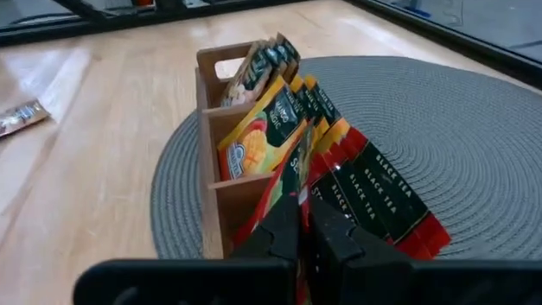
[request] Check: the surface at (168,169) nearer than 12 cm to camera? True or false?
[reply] False.
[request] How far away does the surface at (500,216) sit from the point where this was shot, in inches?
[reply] 7.5
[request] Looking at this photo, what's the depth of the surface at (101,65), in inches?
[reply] 17.3
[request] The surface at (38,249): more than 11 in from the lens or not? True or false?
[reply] False.
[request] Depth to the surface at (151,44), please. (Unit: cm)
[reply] 50.1
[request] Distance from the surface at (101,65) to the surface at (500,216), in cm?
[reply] 52.2
